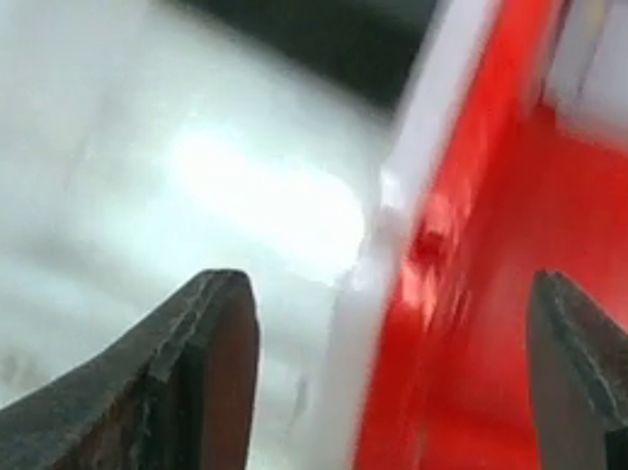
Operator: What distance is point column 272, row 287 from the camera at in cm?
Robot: ~30.1 centimetres
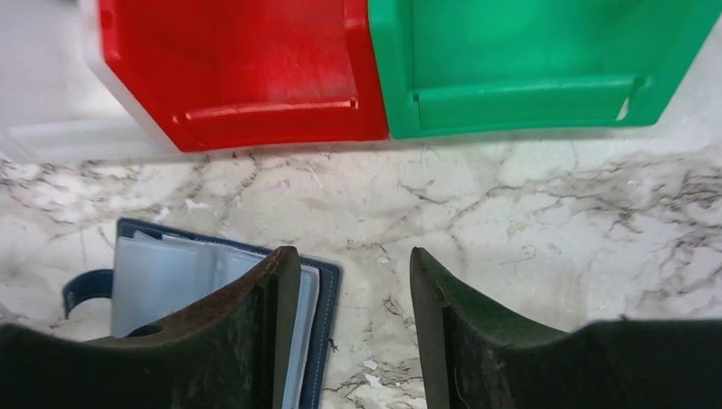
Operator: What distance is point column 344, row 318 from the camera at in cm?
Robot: ~24.5 centimetres
